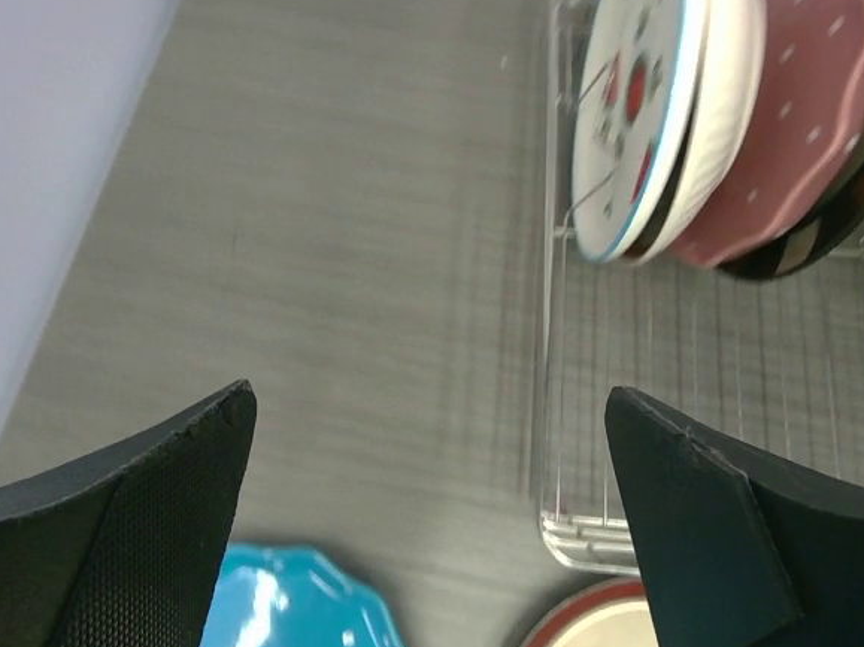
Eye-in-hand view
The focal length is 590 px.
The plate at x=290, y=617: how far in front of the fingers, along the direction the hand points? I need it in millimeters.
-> 11 millimeters
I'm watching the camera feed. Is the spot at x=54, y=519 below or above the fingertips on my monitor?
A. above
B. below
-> B
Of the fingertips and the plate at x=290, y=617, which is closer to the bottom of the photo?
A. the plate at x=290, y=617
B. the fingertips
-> A
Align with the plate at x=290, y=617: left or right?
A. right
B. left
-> B
